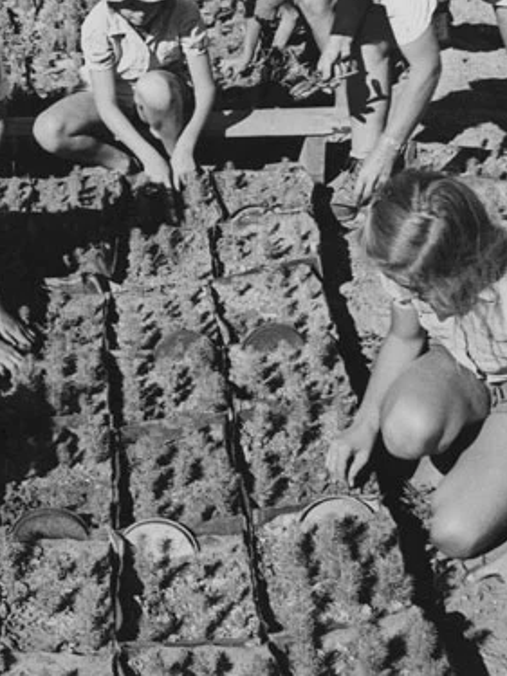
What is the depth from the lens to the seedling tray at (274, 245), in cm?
425.4
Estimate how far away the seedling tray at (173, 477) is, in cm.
341.6
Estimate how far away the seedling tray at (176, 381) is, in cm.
370.3
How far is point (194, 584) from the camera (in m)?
3.068
